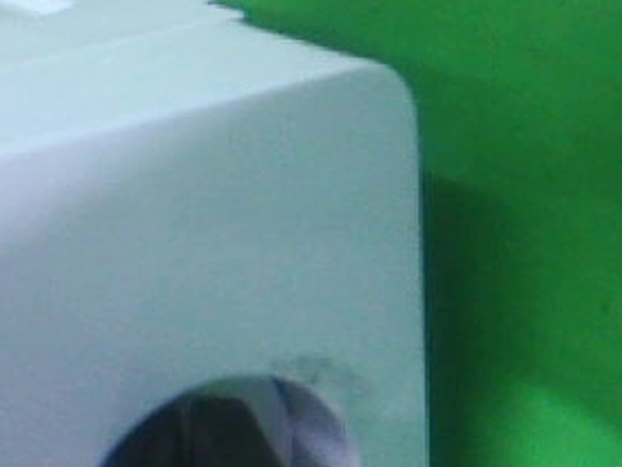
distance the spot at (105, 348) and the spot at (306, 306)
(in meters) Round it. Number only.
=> 0.02
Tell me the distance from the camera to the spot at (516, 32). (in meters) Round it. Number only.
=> 0.12
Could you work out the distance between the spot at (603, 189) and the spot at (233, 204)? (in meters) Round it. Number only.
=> 0.04
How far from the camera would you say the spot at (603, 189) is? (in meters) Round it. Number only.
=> 0.11
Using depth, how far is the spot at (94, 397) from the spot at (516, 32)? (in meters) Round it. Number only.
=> 0.06
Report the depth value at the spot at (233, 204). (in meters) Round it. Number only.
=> 0.10
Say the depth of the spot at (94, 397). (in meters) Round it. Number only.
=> 0.10
